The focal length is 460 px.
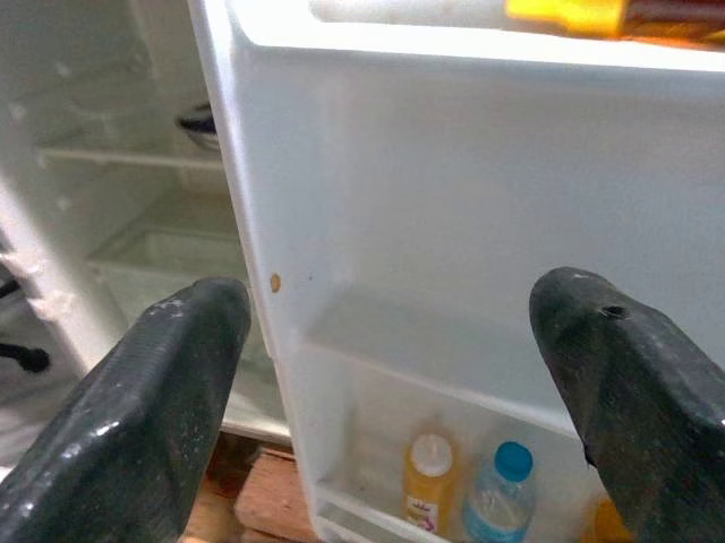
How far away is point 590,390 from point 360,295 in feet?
0.92

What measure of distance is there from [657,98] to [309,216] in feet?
0.66

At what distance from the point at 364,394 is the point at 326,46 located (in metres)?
0.33

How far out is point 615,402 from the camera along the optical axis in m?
0.07

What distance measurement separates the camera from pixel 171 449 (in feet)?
0.21

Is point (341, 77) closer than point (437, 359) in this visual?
Yes

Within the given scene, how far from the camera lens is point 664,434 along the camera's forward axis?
0.06 m

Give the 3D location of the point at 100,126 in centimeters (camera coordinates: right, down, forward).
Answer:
(-31.6, -17.2, 54.8)

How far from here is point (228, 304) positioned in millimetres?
89

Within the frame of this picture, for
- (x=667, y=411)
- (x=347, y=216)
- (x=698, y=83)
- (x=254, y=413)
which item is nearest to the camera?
(x=667, y=411)

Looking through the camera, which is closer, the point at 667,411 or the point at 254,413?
the point at 667,411

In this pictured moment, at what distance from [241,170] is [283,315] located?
11.2 cm

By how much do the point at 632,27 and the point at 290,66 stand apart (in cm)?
14.7

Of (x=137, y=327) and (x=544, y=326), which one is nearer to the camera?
(x=137, y=327)

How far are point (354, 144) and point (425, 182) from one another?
5.0cm

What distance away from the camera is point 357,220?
31.4cm

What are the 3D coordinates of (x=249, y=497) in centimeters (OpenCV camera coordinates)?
(-16.2, 32.3, 64.9)

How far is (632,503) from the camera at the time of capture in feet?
0.23

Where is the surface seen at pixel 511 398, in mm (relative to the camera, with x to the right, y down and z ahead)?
(95, 84, 296)

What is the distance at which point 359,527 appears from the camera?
476 millimetres

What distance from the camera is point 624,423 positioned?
0.229 ft

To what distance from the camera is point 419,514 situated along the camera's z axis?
46.1 centimetres

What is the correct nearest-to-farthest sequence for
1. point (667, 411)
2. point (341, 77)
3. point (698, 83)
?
point (667, 411), point (698, 83), point (341, 77)
